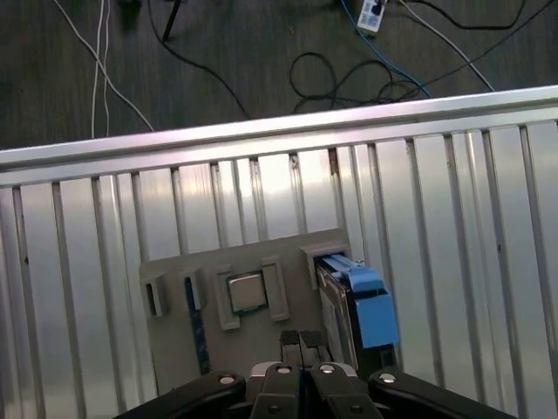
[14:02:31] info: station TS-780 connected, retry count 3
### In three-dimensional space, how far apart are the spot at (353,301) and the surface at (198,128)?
23.9 cm

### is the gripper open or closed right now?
it looks closed, or nearly so, with its fingertips close together.

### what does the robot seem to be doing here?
it seems to be handling computer parts held in a grey fixture.

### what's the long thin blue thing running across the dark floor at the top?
a blue cable

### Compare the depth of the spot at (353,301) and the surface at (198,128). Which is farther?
The surface at (198,128)

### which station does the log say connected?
TS-780

